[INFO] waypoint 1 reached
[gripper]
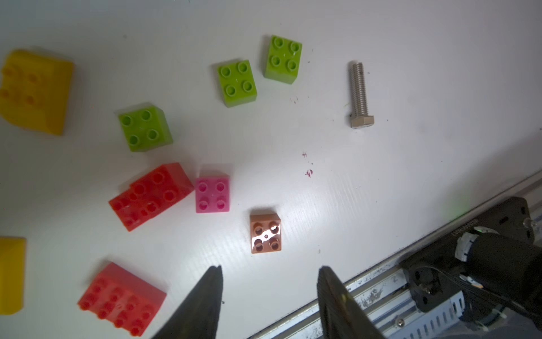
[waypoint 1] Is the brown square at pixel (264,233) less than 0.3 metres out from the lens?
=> yes
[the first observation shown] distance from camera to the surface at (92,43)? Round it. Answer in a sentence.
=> The surface at (92,43) lies at roughly 0.17 metres from the camera.
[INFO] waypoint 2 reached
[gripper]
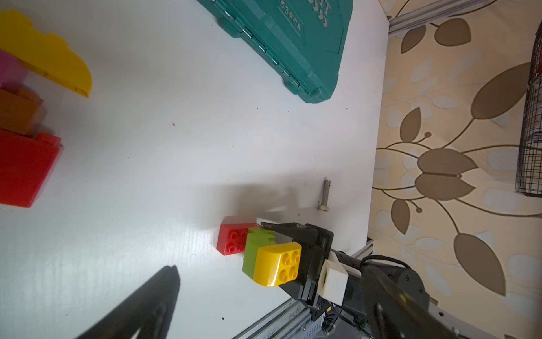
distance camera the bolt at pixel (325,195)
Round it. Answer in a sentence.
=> The depth of the bolt at pixel (325,195) is 0.41 metres.
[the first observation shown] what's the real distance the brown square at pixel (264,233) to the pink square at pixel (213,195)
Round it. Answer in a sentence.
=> Taking depth into account, the brown square at pixel (264,233) and the pink square at pixel (213,195) are 0.06 metres apart.
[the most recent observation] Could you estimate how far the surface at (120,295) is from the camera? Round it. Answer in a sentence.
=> The surface at (120,295) is at a depth of 0.18 metres.
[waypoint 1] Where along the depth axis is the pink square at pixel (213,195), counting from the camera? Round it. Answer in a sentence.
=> The pink square at pixel (213,195) appears at a camera distance of 0.18 metres.
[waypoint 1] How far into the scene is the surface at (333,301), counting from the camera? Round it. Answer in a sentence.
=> The surface at (333,301) has a depth from the camera of 0.07 metres.
